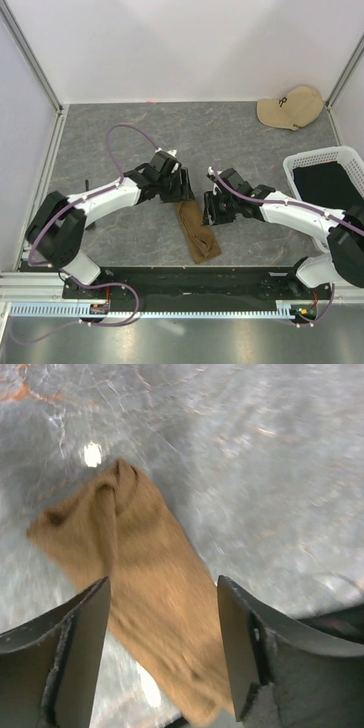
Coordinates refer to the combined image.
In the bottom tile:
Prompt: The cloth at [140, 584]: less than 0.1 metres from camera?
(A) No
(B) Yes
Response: (A)

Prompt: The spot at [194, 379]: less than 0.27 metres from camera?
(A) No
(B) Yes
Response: (B)

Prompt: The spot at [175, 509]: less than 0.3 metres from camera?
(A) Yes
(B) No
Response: (A)

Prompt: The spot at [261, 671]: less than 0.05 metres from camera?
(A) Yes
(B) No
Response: (B)

